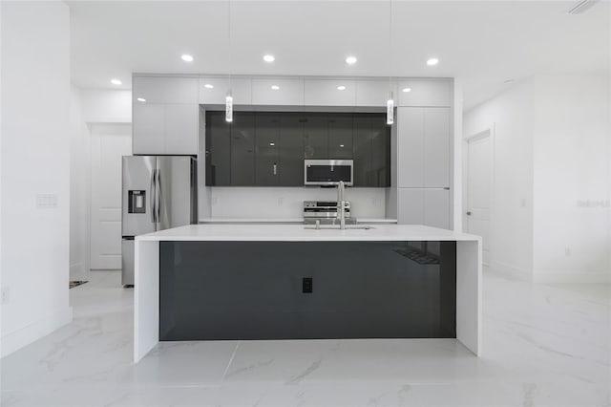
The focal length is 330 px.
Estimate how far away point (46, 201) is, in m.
2.541
